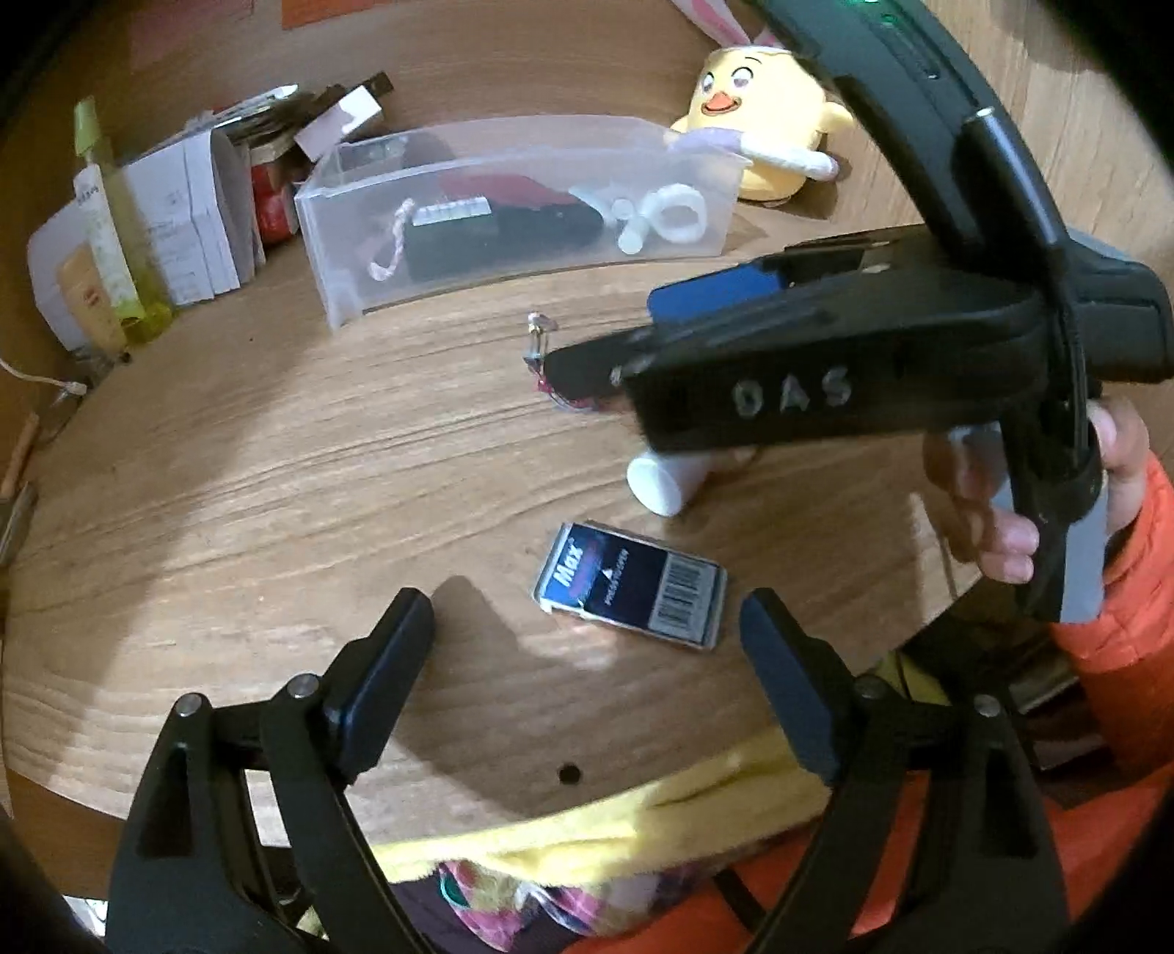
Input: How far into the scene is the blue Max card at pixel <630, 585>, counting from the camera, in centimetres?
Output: 12.7 cm.
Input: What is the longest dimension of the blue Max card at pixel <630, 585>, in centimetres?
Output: 5.5 cm.
